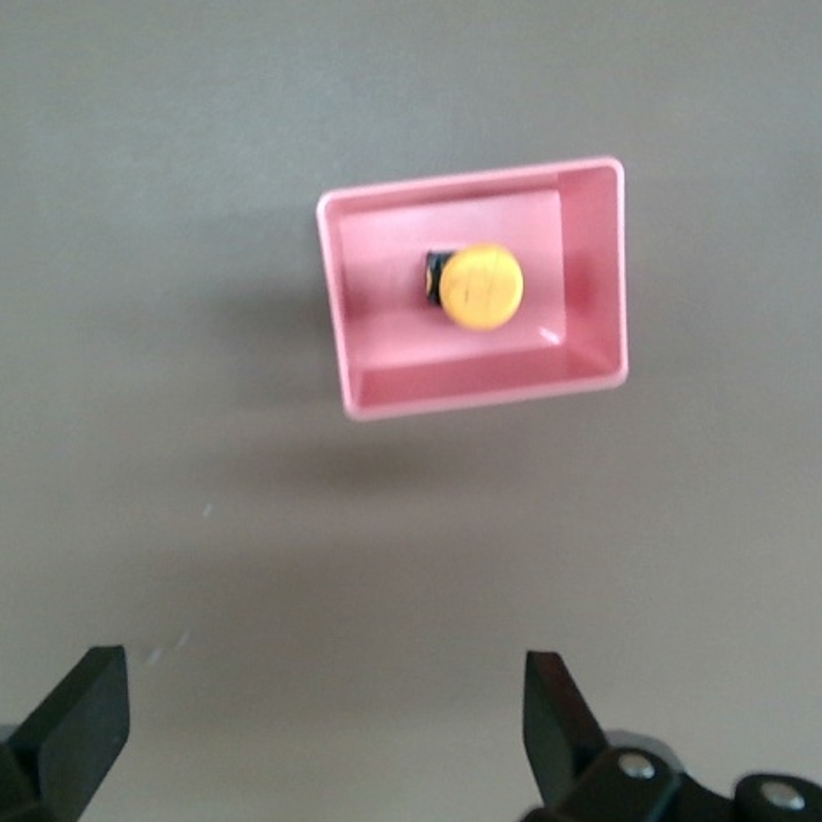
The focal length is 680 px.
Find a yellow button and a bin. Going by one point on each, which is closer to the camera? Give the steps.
Yellow button: pixel (478, 289), depth ≈ 31.3 cm
Bin: pixel (592, 282), depth ≈ 36.2 cm
Depths: 31.3 < 36.2
Closer: yellow button
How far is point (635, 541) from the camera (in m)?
0.446
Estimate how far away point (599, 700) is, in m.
0.477
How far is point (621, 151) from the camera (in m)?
0.380
